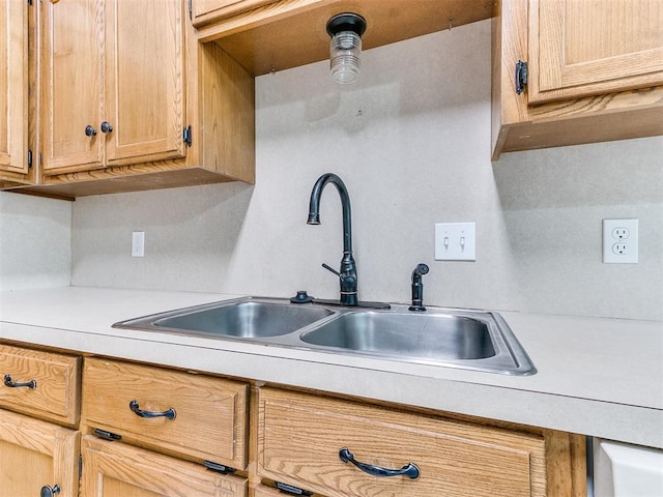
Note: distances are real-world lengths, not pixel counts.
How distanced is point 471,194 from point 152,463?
3.33ft

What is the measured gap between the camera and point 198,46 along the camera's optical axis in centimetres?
106

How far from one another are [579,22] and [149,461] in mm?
1175

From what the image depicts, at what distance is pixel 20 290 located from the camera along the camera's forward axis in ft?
5.06

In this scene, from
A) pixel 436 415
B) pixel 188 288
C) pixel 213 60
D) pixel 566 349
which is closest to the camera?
pixel 436 415

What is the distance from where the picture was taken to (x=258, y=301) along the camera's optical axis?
122 centimetres

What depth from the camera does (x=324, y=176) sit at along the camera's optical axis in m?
1.09

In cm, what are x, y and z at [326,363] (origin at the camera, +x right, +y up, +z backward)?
(-1, -18, -57)

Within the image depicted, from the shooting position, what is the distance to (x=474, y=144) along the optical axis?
41.4 inches

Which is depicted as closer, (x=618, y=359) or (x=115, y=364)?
(x=618, y=359)

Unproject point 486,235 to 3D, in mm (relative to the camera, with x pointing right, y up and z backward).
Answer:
(449, 38, -1041)

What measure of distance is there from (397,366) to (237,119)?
1035 mm

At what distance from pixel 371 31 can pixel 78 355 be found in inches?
45.4

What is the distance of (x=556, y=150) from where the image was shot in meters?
0.97

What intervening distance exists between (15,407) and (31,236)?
1.04 m

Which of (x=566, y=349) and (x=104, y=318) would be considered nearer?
(x=566, y=349)

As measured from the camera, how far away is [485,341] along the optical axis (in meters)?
0.87

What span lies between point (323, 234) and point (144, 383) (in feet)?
2.32

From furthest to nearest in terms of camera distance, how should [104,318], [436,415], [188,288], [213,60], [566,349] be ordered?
[188,288] → [213,60] → [104,318] → [566,349] → [436,415]

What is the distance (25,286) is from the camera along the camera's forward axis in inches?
62.1

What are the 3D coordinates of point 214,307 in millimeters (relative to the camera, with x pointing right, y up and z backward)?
(-361, -181, -1111)

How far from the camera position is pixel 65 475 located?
77cm

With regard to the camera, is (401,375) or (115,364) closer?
(401,375)
